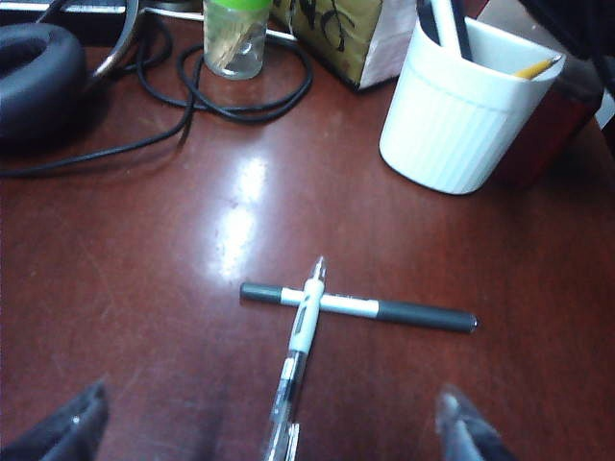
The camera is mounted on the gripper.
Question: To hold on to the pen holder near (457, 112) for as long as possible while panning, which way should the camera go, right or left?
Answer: Right.

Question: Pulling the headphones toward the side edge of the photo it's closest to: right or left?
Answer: Left.

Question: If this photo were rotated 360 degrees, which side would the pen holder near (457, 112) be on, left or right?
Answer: Right.

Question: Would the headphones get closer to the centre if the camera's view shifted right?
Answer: No.

